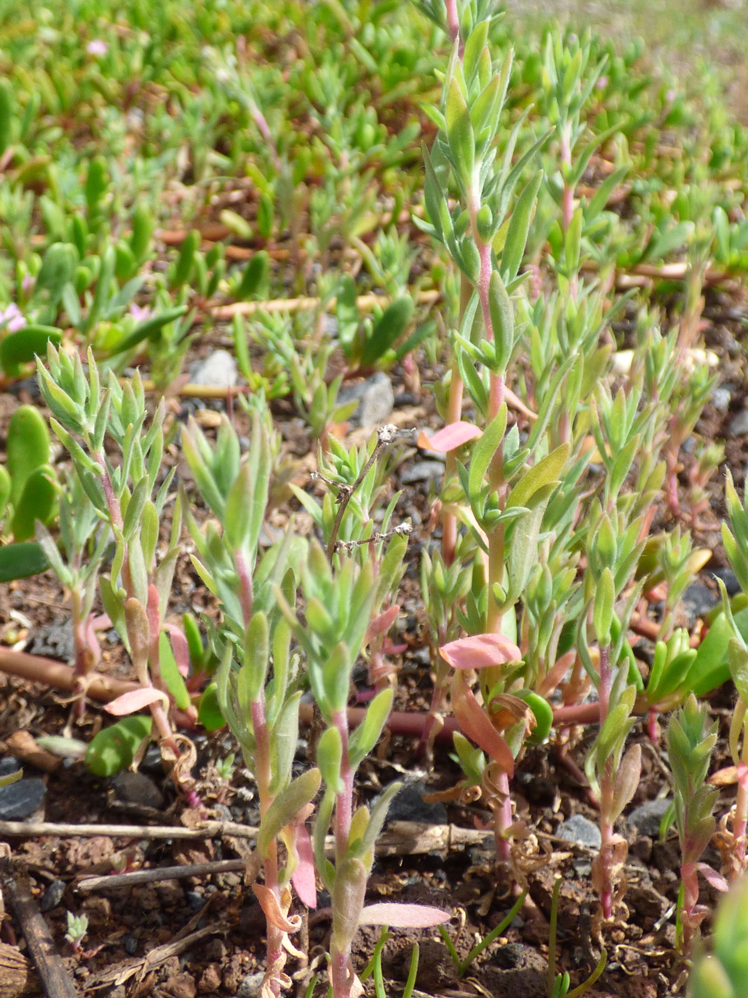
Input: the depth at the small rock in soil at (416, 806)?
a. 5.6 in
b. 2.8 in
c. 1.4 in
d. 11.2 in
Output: d. 11.2 in
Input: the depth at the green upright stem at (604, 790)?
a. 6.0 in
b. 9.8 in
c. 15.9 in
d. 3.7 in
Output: b. 9.8 in
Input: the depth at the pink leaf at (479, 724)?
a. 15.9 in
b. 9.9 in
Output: b. 9.9 in
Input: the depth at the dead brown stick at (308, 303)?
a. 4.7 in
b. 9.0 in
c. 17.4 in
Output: c. 17.4 in
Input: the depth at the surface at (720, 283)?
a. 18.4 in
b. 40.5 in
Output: a. 18.4 in
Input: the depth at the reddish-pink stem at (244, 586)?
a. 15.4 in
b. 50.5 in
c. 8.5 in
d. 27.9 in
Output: c. 8.5 in
